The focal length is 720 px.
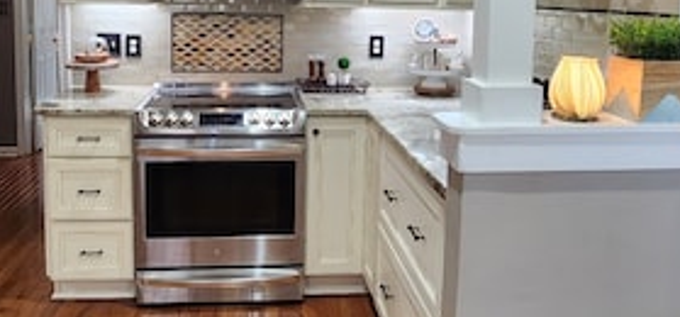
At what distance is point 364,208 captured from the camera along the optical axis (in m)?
3.20

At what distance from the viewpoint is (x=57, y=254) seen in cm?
313

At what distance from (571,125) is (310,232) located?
1.77 m

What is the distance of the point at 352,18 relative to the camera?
3648 millimetres

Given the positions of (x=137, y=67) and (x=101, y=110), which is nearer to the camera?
(x=101, y=110)

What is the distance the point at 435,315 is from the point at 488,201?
22.2 inches

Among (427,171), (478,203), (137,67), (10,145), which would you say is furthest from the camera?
(10,145)

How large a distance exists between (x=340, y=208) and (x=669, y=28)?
180cm

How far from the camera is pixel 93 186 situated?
3064 millimetres

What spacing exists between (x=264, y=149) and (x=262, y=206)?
10.3 inches

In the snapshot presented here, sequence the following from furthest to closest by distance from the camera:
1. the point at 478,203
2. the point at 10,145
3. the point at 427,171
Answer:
the point at 10,145, the point at 427,171, the point at 478,203

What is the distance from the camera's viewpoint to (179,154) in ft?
9.93

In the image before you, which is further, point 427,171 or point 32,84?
point 32,84

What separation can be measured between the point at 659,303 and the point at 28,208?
3.79m

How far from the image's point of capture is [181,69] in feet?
11.8

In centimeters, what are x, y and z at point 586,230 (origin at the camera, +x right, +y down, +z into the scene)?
(57, 16, 173)

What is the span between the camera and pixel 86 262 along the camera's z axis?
10.3 ft

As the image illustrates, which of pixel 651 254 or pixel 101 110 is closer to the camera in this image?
pixel 651 254

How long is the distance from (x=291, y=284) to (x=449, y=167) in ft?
5.54

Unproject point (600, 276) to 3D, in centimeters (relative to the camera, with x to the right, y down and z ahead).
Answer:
(62, 27, 176)

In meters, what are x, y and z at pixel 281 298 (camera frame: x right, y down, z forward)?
(-0.27, 0.61, 3.25)

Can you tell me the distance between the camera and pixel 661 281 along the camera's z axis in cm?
179

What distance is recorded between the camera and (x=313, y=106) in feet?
10.3
